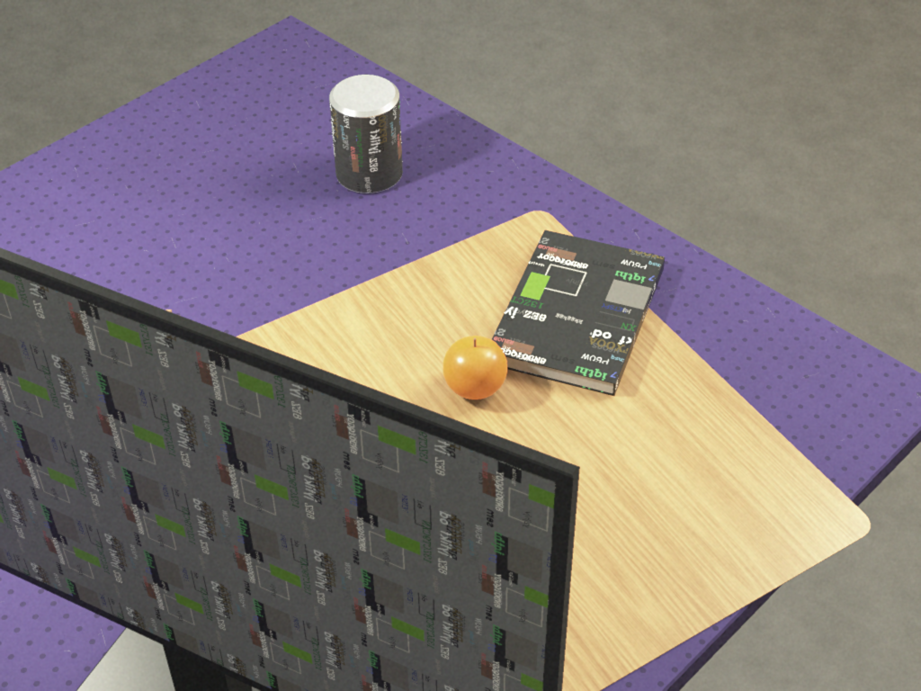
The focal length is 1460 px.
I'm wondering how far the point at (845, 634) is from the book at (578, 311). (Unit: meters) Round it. 1.1 m.
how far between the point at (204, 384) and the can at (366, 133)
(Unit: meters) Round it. 0.8 m.
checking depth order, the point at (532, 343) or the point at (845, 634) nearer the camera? The point at (532, 343).
